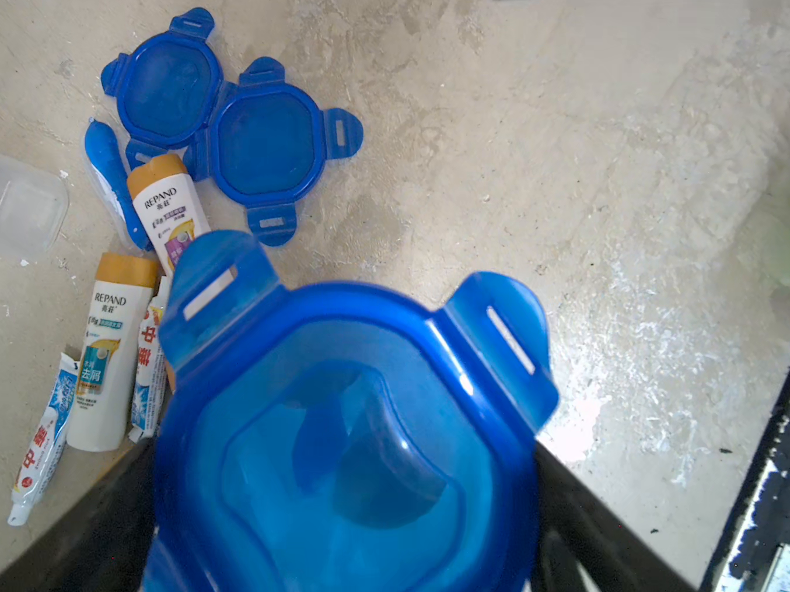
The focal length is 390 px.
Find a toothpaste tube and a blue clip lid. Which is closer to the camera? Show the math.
Toothpaste tube: at (48, 443), depth ≈ 26.7 cm
Blue clip lid: at (161, 81), depth ≈ 29.8 cm
Depths: 26.7 < 29.8
Closer to the camera: toothpaste tube
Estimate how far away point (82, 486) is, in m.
0.274
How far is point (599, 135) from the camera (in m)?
0.242
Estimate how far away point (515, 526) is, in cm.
8.1
